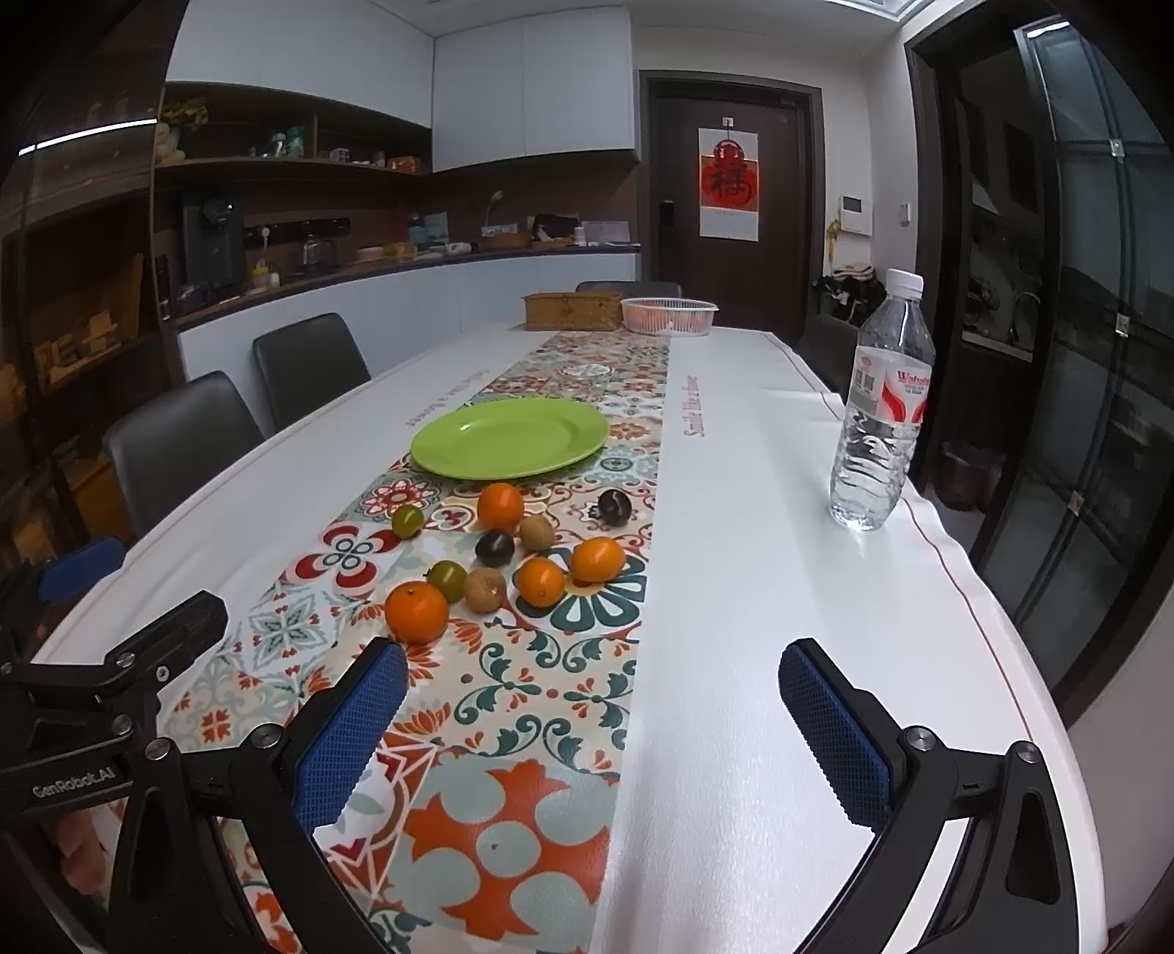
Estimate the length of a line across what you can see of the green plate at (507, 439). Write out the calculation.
True size ~ 21.8 cm
Opposite edges: (412, 455), (607, 421)
Size in pixels = sqrt((607 - 412)**2 + (455 - 421)**2) = 198 px
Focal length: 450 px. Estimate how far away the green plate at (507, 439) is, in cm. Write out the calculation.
Distance = focal length * true size / size in pixels = 450 * 21.8 / 198 = 49.5 cm
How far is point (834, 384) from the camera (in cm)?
71.8
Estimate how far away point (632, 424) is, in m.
0.56
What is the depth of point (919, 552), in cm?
32.2
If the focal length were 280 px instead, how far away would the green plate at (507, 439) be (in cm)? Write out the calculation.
Distance = focal length * true size / size in pixels = 280 * 21.8 / 198 = 30.8 cm
